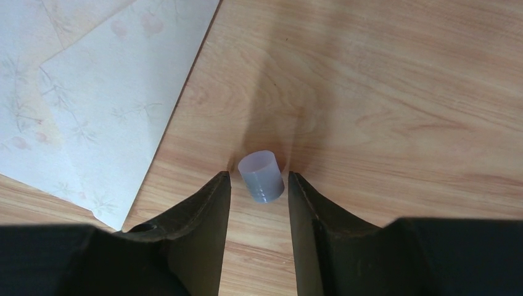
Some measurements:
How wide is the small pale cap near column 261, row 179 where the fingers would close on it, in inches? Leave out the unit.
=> 0.7
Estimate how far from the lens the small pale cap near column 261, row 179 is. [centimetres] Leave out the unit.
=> 13.4
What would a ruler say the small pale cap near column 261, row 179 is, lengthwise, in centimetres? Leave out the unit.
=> 2.8
